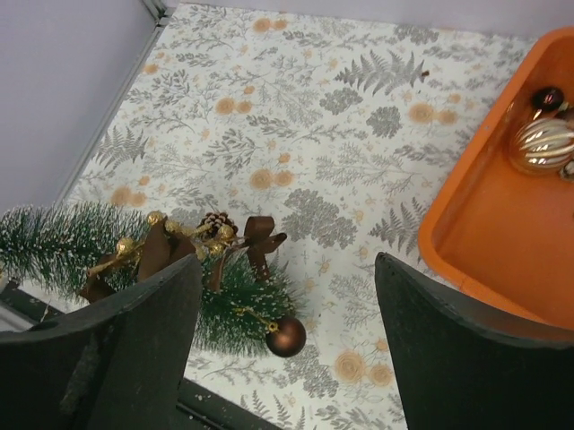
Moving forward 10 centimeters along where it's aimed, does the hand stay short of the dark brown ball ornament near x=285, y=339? no
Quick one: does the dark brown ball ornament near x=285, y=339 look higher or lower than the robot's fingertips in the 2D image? lower
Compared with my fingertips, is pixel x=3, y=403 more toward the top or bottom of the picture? bottom
